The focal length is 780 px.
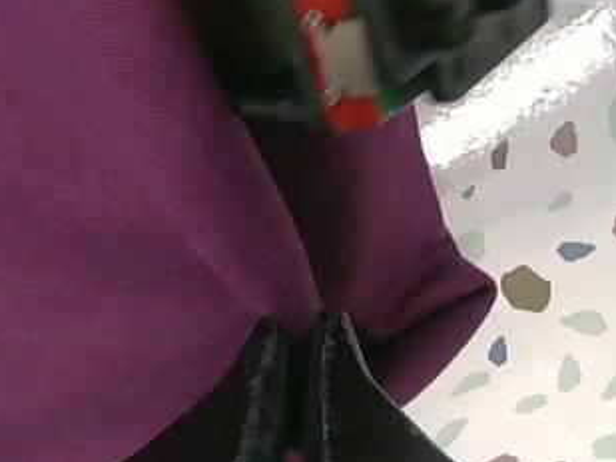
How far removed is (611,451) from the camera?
280 mm

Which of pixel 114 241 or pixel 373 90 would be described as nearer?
pixel 373 90

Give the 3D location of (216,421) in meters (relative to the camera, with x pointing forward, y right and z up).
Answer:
(0.094, -0.011, -0.022)

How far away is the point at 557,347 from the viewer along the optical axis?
10.38 inches

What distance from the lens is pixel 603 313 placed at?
25.8 cm

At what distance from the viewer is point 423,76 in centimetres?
10.3

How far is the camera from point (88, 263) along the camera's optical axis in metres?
0.20

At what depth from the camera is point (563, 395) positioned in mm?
271

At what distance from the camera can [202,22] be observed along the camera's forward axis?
0.452 ft

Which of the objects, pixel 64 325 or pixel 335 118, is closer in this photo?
pixel 335 118

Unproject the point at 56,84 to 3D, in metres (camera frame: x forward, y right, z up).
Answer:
(0.174, -0.055, 0.033)

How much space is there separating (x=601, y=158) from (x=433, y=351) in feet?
0.28

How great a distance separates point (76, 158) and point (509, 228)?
13.5 cm

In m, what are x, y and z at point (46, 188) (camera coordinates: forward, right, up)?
(0.196, -0.064, 0.011)

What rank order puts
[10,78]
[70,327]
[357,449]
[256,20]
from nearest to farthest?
[357,449]
[256,20]
[10,78]
[70,327]

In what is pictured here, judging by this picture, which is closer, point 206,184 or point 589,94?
point 206,184

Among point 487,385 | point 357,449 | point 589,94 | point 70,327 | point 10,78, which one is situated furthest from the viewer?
point 487,385

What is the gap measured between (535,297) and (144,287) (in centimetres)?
13.0

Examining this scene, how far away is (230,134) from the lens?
145 mm

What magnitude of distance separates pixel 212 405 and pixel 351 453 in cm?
2.3

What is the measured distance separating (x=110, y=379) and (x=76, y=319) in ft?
0.07

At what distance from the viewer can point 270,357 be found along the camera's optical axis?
0.12 m
